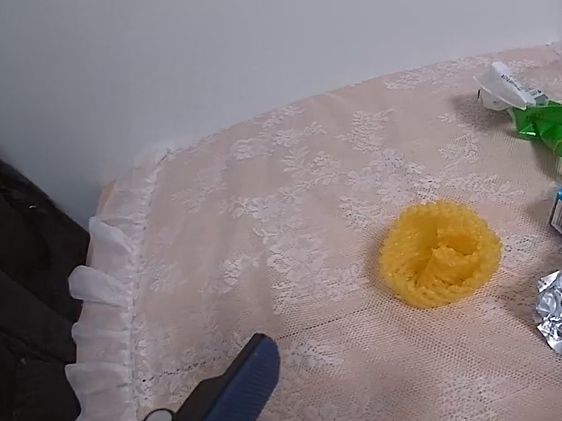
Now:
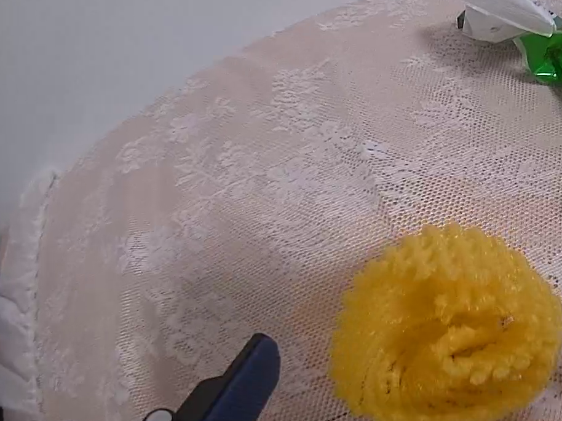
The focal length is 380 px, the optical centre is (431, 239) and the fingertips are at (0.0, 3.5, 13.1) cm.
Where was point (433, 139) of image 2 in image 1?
[451, 166]
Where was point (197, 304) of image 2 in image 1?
[293, 240]
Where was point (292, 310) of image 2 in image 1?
[356, 246]
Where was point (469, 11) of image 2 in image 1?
[481, 90]
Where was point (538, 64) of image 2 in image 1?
[523, 126]
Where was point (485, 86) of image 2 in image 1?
[488, 138]
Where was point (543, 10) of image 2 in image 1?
[525, 93]
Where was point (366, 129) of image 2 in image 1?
[411, 156]
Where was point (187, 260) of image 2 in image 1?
[289, 215]
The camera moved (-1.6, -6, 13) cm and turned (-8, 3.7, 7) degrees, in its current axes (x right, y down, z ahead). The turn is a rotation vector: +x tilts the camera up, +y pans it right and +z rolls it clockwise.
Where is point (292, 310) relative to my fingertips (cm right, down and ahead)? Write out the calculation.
Same point in image 1: (356, 246)
Lens distortion: small
Corrected for the turn = (356, 246) rotated by (8, -3.7, -7) degrees = (328, 203)
Disparity in y = 203 − 310 = -107 px
Pixels from centre = 203 − 239 = -36 px
Depth = (focal length × move down − pixels from centre × move ahead) ÷ disparity = (380 × (-6) − (-36) × 13) ÷ (-107) = (-2280 − (-468)) ÷ (-107) = -1812 ÷ (-107) = 16.9 cm
Right of the camera ≈ -6.6 cm
Down from the camera ≈ 3.4 cm
From the fingertips = (right, down, depth) − fingertips = (-6.6, 3.4, 16.9) − (0.0, 3.5, 13.1) = (-6.6, -0.1, 3.8) cm
Between the fingers? no
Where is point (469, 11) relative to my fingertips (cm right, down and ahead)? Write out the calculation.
Same point in image 1: (481, 90)
Lens distortion: significant, but it mostly cancels in the depth
Corrected for the turn = (481, 90) rotated by (8, -3.7, -7) degrees = (436, 22)
Disparity in x = 436 − 469 = -33 px
Pixels from centre = 436 − 431 = 5 px
Depth = (focal length × move right − pixels from centre × move ahead) ÷ disparity = (380 × (-1.6) − 5 × 13) ÷ (-33) = (-608 − 65) ÷ (-33) = -673 ÷ (-33) = 20.4 cm
Right of the camera ≈ 2.3 cm
Down from the camera ≈ -14.1 cm
From the fingertips = (right, down, depth) − fingertips = (2.3, -14.1, 20.4) − (0.0, 3.5, 13.1) = (2.3, -17.6, 7.3) cm
Between the fingers? no
